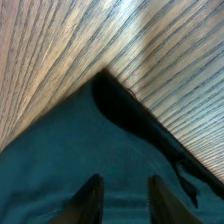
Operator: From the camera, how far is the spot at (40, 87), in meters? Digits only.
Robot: 0.153
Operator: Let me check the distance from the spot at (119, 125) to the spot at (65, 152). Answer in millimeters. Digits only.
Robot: 69
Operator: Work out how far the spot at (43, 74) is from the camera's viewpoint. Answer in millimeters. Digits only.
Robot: 143
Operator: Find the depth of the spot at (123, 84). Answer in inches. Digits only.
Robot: 5.0
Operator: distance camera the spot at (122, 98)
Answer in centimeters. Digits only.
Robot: 13.5
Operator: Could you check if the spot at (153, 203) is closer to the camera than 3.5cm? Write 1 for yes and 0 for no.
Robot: 0
